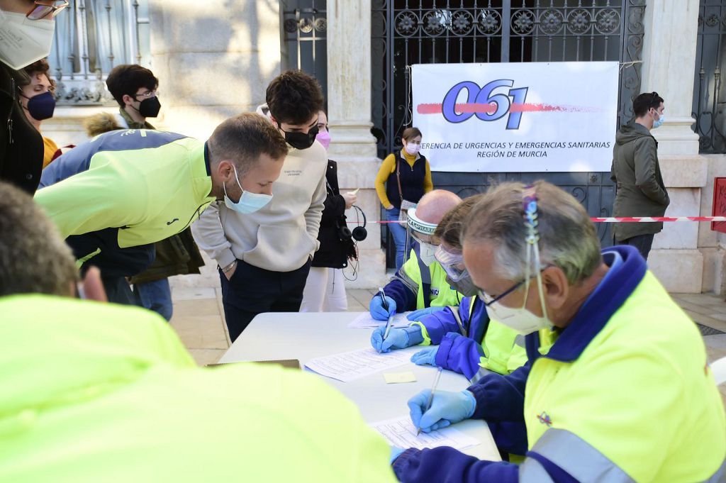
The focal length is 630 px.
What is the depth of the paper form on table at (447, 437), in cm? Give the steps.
Endpoints: (381, 434), (471, 436)
Physical size ≈ 23.3 cm
Size in the image = √((471 − 381)² + (436 − 434)²) = 90 px
Depth = focal length × physical size / size in the image = 630 × 23.3 / 90 = 163.1 cm
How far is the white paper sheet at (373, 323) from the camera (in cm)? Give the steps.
Endpoints: (350, 321), (410, 321)
Physical size ≈ 25.3 cm
Size in the image = 410 − 350 = 60 px
Depth = focal length × physical size / size in the image = 630 × 25.3 / 60 = 265.6 cm
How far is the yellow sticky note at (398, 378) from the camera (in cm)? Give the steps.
Endpoints: (384, 379), (415, 376)
Physical size ≈ 10.1 cm
Size in the image = √((415 − 384)² + (379 − 376)²) = 31 px
Depth = focal length × physical size / size in the image = 630 × 10.1 / 31 = 205.3 cm
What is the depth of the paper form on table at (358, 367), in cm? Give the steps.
Endpoints: (310, 371), (413, 350)
Physical size ≈ 36.2 cm
Size in the image = √((413 − 310)² + (371 − 350)²) = 105 px
Depth = focal length × physical size / size in the image = 630 × 36.2 / 105 = 217.2 cm
